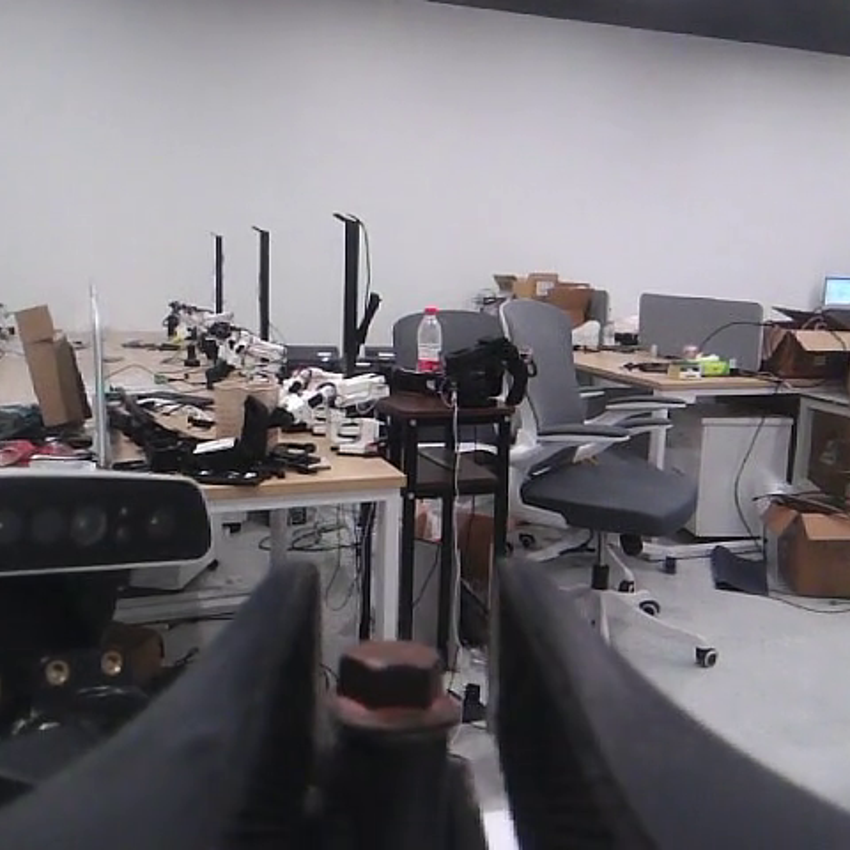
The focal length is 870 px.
Is the cardboard box at (x=55, y=376) more than 0.8 feet in width?
Answer: no
What does the cardboard box at (x=55, y=376) measure lengthwise?
Answer: about 0.9 feet
The cardboard box at (x=55, y=376) — depth?
Answer: about 6.3 feet
